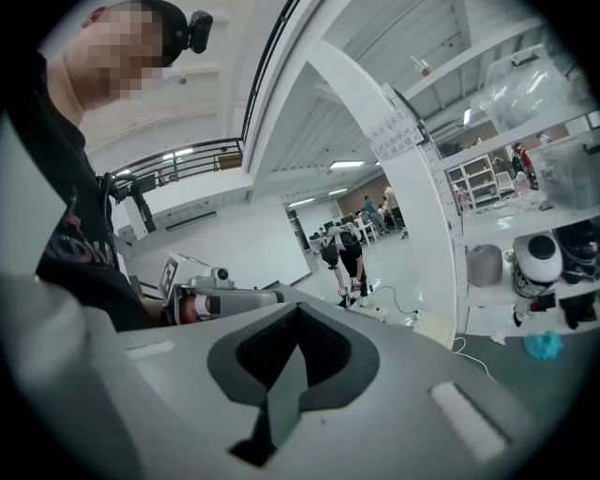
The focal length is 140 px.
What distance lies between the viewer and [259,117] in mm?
1580

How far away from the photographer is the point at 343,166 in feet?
11.157

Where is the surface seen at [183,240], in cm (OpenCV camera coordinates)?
(-325.8, 13.9, 329.8)

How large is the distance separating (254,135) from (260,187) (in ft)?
5.113

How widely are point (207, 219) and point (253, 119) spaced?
10.382 ft

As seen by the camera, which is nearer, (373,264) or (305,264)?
(373,264)

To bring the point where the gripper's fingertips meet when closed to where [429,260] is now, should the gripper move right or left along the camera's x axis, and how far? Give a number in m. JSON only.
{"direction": "right", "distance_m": 0.772}

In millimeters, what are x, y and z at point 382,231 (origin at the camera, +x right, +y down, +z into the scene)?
(3241, -175, 5083)

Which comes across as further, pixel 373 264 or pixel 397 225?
pixel 397 225

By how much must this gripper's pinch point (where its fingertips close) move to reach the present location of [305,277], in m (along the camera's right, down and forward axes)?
(0.198, 1.407, 4.613)

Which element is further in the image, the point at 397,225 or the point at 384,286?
the point at 397,225

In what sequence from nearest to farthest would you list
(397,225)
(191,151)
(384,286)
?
(384,286) < (191,151) < (397,225)

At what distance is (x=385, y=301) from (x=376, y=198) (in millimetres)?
4412

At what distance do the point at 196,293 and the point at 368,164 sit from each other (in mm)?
6206

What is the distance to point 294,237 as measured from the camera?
4.876 m

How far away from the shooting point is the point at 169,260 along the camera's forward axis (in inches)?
6.80

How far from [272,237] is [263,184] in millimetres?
1818

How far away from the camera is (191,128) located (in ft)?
8.740

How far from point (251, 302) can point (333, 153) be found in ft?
13.509

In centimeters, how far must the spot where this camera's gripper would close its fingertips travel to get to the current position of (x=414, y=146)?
90.3

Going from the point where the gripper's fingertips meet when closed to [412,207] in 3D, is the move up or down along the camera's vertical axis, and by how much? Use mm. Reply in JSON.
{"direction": "up", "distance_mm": 210}

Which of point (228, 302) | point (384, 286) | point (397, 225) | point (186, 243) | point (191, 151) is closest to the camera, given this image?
point (228, 302)

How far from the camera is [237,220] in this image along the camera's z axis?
4.126 m

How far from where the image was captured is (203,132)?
285.6 centimetres

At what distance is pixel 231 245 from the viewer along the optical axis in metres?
3.902

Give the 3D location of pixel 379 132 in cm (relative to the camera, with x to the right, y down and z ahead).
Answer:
(46.2, -59.8, 64.7)

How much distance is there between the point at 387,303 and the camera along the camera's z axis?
1845 mm
